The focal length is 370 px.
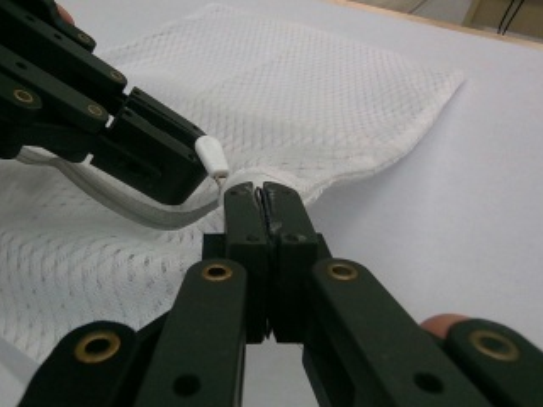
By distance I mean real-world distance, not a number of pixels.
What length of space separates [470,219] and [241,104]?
0.170 meters

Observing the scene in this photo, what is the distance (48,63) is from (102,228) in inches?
3.34

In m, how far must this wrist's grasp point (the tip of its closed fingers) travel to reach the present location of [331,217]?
0.100

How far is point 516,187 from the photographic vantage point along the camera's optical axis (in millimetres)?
230

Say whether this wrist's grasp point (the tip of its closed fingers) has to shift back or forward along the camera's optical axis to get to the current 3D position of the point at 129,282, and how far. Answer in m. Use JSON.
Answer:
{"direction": "forward", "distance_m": 0.043}

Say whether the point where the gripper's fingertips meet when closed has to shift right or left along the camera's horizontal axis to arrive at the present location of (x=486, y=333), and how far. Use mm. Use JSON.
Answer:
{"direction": "right", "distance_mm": 36}

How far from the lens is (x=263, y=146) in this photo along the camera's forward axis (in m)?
0.243

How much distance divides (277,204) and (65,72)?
9.1 cm

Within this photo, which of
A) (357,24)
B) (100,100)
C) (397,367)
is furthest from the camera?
(357,24)

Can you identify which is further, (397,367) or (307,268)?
(307,268)

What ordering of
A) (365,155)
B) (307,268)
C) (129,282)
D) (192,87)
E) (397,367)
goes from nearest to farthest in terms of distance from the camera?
(397,367) → (307,268) → (129,282) → (365,155) → (192,87)

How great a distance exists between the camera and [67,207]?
19.1cm

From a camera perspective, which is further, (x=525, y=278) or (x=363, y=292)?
(x=525, y=278)

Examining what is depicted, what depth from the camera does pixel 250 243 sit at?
80 millimetres

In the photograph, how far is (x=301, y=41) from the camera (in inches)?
14.20

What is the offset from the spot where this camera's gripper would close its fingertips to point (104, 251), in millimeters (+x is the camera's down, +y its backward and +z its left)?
(16, -50, 75)

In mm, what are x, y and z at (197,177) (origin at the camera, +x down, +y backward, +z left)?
(-10, -141, 29)

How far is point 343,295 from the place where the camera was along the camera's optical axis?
6.7cm

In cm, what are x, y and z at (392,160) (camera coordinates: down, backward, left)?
(-2.7, -24.0, -7.5)

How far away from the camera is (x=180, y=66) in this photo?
319mm

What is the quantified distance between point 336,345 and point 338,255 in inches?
5.07

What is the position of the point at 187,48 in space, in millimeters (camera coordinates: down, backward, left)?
(-148, -344, 80)

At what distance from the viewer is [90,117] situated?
110 millimetres

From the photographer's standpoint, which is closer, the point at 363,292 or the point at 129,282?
the point at 363,292

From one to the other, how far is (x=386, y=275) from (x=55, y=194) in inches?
7.12

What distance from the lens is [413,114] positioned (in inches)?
10.92

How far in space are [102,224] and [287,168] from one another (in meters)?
0.109
